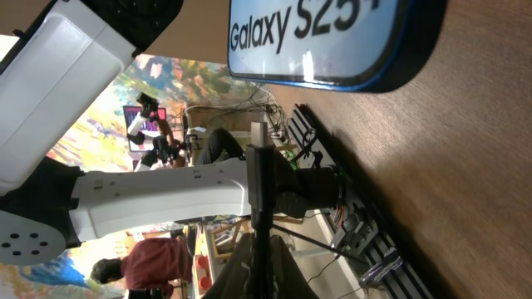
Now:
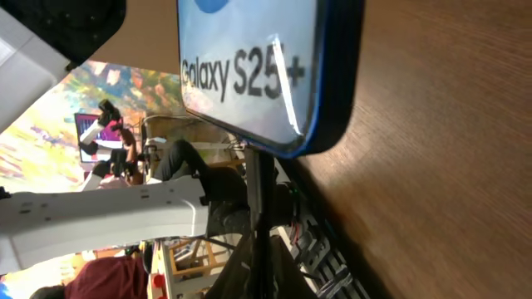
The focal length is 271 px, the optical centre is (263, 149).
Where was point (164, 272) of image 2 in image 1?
[207, 254]
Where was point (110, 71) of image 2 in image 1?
[153, 65]
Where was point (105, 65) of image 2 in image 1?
[149, 59]
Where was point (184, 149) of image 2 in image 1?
[224, 137]
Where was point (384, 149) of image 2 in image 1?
[439, 128]
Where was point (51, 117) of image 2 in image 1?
[104, 110]
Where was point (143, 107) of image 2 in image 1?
[184, 98]
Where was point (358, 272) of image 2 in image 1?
[409, 256]
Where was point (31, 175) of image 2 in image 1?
[89, 163]
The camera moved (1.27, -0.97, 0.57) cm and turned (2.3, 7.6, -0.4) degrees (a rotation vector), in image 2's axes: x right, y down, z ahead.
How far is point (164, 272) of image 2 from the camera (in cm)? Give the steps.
Match in image 1: (207, 254)
Lens distortion: small
Without the rotation = (207, 254) rotated by (-2.3, -7.6, 0.4) degrees = (166, 270)
Parallax in x = 166 − 164 = 2 px, too small to triangulate
Depth ≈ 138.7 cm
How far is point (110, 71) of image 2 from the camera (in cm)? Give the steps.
Match in image 1: (153, 65)
Lens distortion: small
Without the rotation = (153, 65) rotated by (-2.3, -7.6, 0.4) degrees = (111, 71)
Parallax in x = 111 − 110 = 1 px, too small to triangulate
Depth ≈ 221.0 cm
